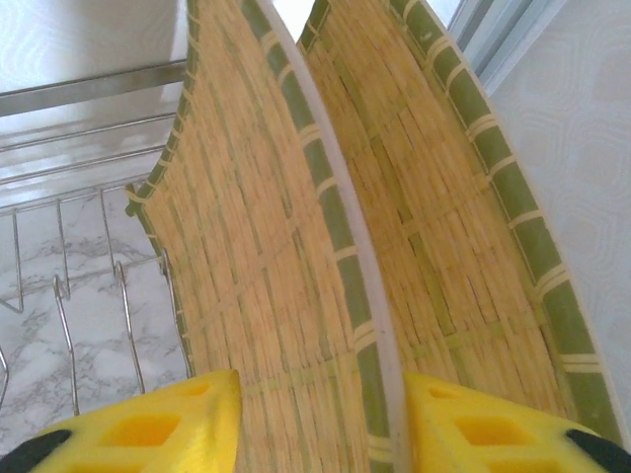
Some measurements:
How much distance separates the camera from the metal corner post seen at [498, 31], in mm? 253 millimeters
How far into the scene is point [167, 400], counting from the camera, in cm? 7.5 centimeters
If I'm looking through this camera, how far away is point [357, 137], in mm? 166 millimeters
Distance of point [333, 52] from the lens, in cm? 16.9 centimeters
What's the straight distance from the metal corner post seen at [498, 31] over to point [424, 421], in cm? 26.5 centimeters
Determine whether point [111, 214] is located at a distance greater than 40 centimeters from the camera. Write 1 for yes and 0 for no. 0
